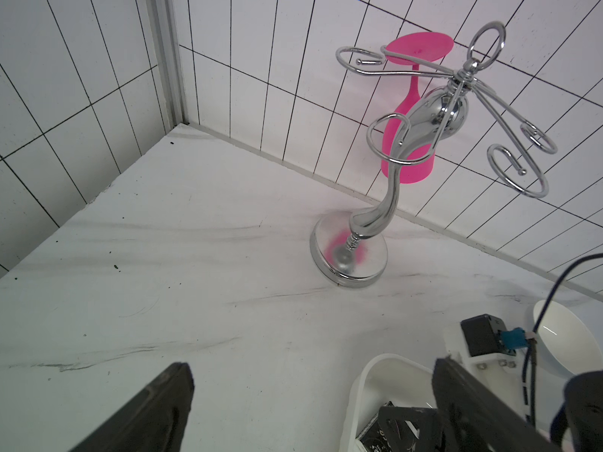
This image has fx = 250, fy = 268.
For this photo, is the surface at <417, 176> or the surface at <471, 351> closer to the camera? Tell me briefly.
the surface at <471, 351>
For this photo, is the surface at <348, 318> or the surface at <498, 255> closer to the camera? Tell me briefly.
the surface at <348, 318>
For this photo, is the surface at <123, 65> or the surface at <589, 271> closer to the camera? Tell me briefly.
the surface at <123, 65>
I'd like the distance from the camera to the surface at <449, 197>. A rough figure will do. Tell me briefly.
0.54 metres or so.
